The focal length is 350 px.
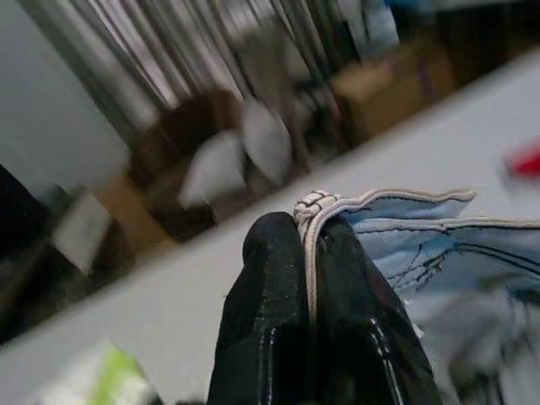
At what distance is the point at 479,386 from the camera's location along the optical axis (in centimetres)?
20.0

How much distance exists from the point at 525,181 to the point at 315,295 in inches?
16.44

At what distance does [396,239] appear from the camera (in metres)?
0.110

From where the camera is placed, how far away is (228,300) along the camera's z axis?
0.070 meters

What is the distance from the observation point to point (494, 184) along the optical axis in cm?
39.7

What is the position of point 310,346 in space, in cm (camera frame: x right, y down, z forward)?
(0.7, 2.7, 6.4)

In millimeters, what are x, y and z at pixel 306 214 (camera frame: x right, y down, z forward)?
(9, 3, 87)

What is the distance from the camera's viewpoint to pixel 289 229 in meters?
0.081

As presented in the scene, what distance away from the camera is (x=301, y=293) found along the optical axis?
0.212ft

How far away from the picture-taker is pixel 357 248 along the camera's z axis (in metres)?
0.074

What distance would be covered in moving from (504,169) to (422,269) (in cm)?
36.4

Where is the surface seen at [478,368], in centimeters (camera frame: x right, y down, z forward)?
(12.1, 9.7, 19.8)

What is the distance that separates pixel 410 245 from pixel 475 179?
36.5cm

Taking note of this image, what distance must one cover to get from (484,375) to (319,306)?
0.193 metres

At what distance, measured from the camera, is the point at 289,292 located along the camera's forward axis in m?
0.063

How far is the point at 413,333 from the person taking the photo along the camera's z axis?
0.207ft
